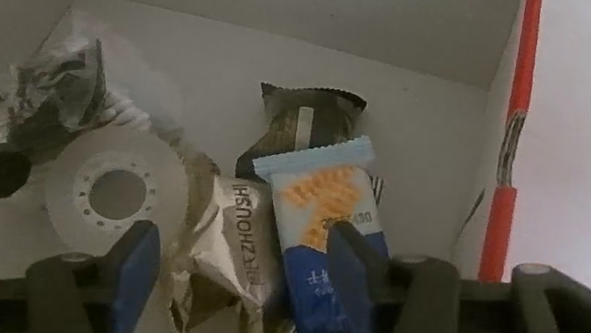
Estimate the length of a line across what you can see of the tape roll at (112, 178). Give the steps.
Real span ≈ 6.1 cm
Opposite edges: (45, 197), (187, 182)
Span in pixels = √((187 − 45)² + (197 − 182)²) = 143 px
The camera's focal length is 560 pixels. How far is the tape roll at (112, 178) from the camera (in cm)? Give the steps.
Distance from the camera = focal length × real span ÷ span in pixels = 560 × 6.1 ÷ 143 = 23.9 cm
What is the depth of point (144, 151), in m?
0.24
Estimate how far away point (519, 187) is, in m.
0.27
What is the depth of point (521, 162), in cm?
27.3
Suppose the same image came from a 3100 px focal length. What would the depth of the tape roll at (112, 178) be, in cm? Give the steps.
Distance from the camera = focal length × real span ÷ span in pixels = 3100 × 6.1 ÷ 143 = 132.2 cm
